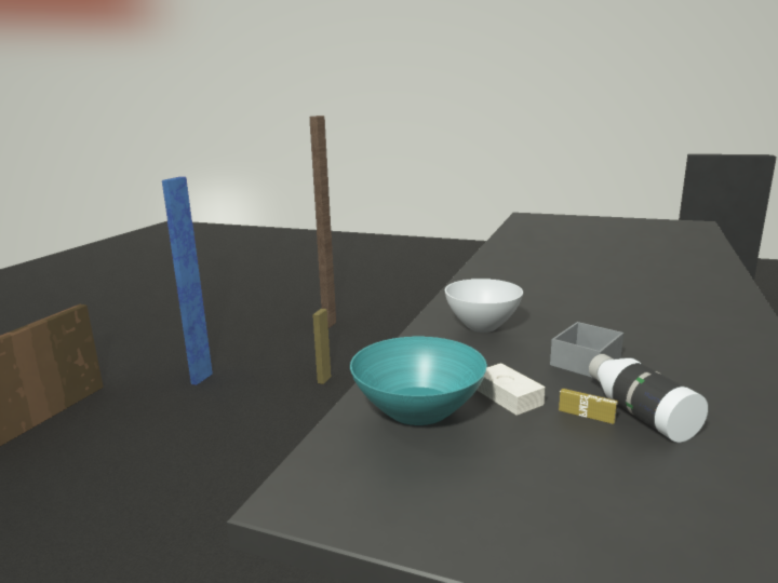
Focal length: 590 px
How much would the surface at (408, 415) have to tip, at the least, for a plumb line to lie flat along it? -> 39°
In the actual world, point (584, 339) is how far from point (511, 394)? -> 204 millimetres
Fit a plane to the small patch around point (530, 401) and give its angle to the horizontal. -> 90°
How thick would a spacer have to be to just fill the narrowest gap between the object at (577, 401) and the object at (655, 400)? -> 10 millimetres
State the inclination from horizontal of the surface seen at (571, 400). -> 89°
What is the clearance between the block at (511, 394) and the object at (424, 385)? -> 21 millimetres
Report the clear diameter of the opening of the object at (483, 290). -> 107 millimetres
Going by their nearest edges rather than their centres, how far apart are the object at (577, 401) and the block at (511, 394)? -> 18 millimetres
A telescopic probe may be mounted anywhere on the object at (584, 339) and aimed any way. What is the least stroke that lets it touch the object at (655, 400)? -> 15 millimetres
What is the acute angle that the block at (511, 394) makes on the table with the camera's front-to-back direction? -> 31°
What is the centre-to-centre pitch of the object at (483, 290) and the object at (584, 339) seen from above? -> 167 millimetres
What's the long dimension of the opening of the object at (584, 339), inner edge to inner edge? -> 70 millimetres
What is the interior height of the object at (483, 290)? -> 52 millimetres
